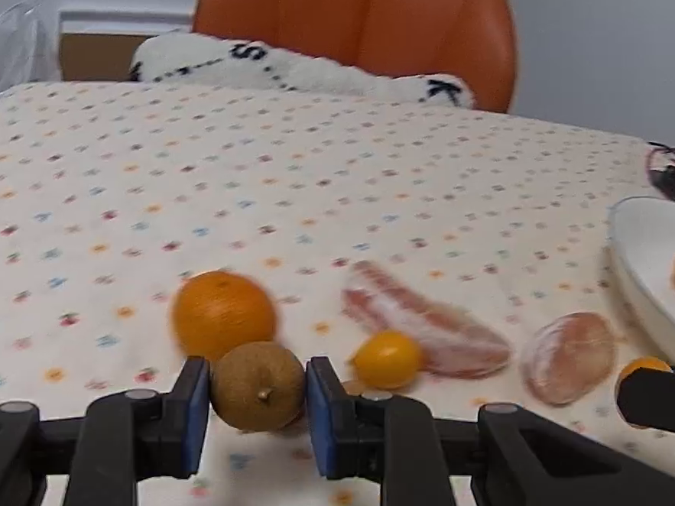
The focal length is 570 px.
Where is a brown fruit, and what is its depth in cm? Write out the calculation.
Pixel: (256, 378)
Endpoints: (257, 342), (257, 430)
Span in pixels = 430 - 342 = 88 px
Real span: about 2.3 cm
Depth = focal length * real span / span in pixels = 570 * 2.3 / 88 = 14.9 cm
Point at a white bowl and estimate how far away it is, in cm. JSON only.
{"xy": [659, 237], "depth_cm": 33.0}
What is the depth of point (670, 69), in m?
0.981
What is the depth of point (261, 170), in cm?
37.4
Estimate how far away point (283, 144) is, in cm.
41.2
